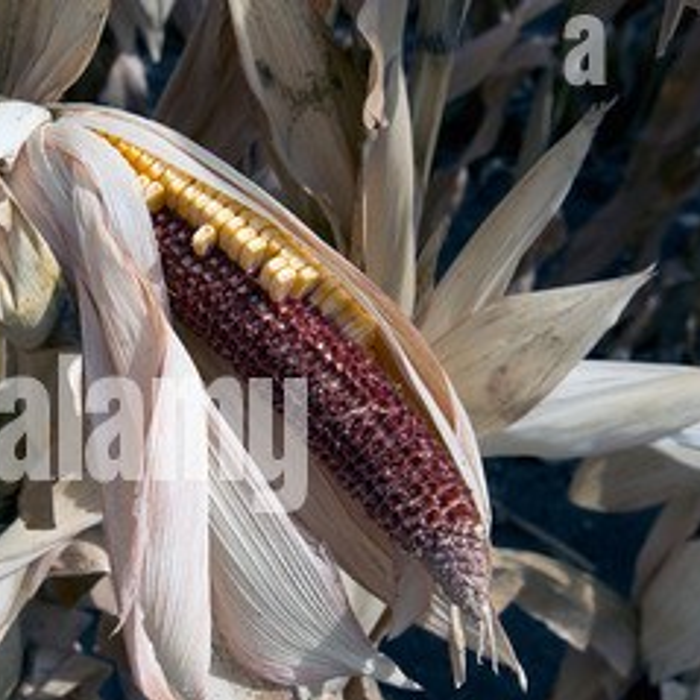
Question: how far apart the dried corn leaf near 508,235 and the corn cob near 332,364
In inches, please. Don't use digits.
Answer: four inches

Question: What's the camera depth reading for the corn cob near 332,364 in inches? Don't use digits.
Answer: twenty-one inches

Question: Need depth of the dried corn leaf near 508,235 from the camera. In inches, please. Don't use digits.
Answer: twenty-four inches

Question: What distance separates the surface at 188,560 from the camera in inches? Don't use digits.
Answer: twenty-one inches

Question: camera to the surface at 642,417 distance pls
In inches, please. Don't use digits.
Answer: twenty-five inches

